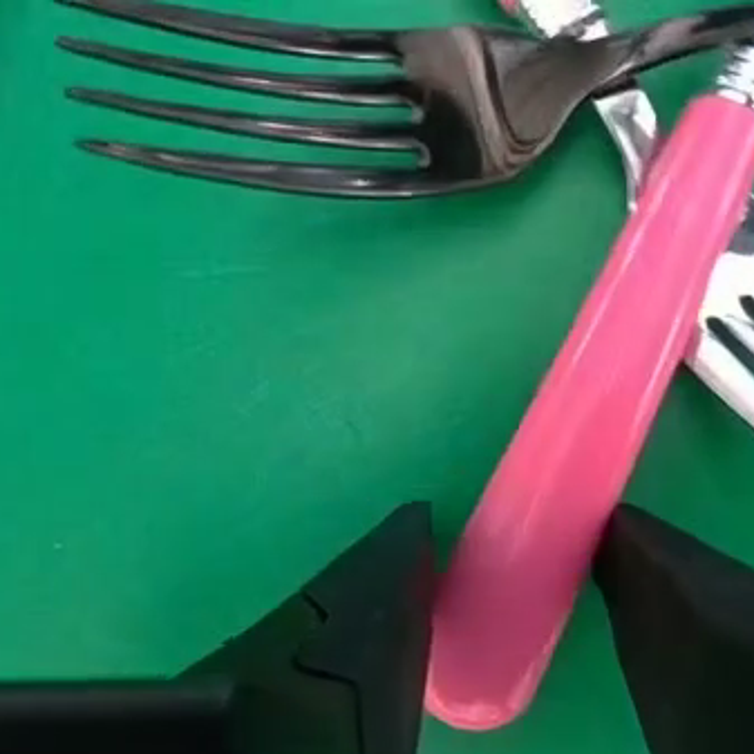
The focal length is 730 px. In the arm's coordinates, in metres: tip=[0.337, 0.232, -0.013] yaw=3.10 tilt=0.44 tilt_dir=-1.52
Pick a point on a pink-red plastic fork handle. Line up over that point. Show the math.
Pink-red plastic fork handle: at (571, 450)
Going straight down, the gripper lands at: (521, 536)
Error right in the image ≈ 0.005 m
Error up in the image ≈ 0.012 m
Image right, in the arm's axes = (cos(yaw), sin(yaw)) = (cos(3.10), sin(3.10)) = (-0.999, 0.042)
Image up, in the arm's axes = (-sin(yaw), cos(yaw)) = (-0.042, -0.999)
Move = error right × image right + error up × image up = 0.005 × (-0.999, 0.042) + 0.012 × (-0.042, -0.999) = (-0.005, -0.012) m
Target = tip + move = (0.337, 0.232) + (-0.005, -0.012) = (0.332, 0.220) m
Distance to move = √((-0.005)² + (-0.012)²) = 0.013 m
Already lined up (within 0.02 m)? 0.013 < 0.02, so yes
